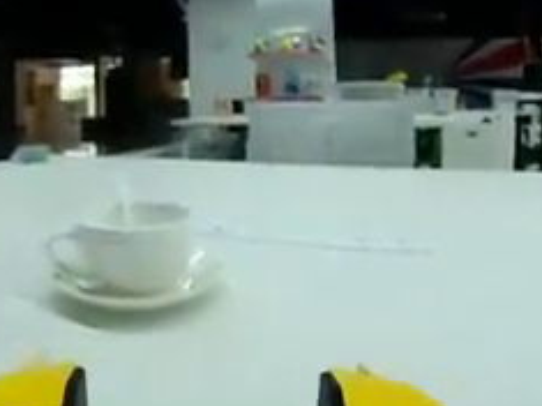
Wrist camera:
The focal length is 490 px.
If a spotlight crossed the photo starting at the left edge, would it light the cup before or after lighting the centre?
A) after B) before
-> B
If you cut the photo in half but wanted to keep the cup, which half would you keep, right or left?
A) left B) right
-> A
